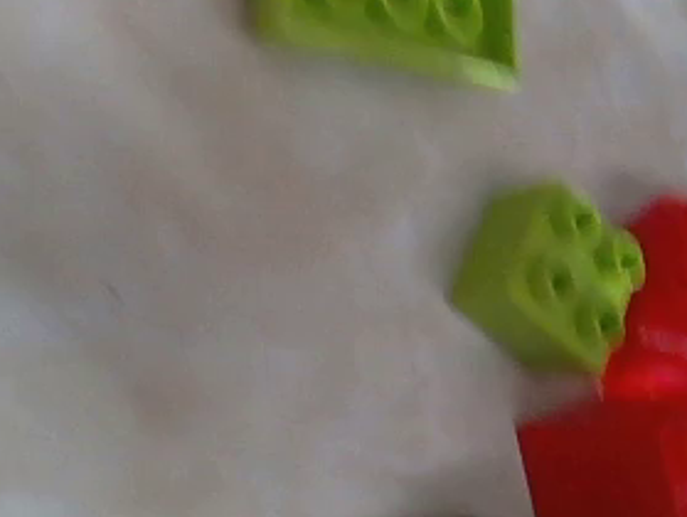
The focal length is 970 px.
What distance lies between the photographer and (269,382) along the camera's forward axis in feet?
0.61

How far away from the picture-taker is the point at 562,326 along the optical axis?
209mm

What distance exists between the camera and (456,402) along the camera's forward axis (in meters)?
0.21

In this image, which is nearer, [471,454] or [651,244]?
[471,454]

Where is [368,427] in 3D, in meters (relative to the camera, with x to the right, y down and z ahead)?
(0.005, 0.034, 0.200)

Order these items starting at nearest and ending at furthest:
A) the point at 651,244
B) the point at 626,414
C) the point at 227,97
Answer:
the point at 227,97 < the point at 626,414 < the point at 651,244

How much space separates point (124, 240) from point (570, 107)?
0.13 meters

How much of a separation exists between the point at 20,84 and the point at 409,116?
8.8 centimetres

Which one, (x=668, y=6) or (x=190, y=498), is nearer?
(x=190, y=498)

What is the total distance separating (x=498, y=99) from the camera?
235 millimetres

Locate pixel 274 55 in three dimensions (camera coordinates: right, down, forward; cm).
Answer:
(-1.4, -4.2, 19.8)

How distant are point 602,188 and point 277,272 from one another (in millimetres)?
102

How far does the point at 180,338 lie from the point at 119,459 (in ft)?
0.08

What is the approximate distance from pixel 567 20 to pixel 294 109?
93mm

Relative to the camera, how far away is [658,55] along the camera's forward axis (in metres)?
0.28

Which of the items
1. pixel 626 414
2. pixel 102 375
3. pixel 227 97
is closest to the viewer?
pixel 102 375

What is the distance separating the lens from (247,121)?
0.19 m

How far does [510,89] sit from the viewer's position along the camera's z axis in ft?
0.78

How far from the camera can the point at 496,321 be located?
21.4cm

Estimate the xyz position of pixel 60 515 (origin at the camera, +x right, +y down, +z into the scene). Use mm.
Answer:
(-47, 43, 160)

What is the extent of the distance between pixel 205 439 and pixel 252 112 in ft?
0.21

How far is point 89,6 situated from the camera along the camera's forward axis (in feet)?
0.57
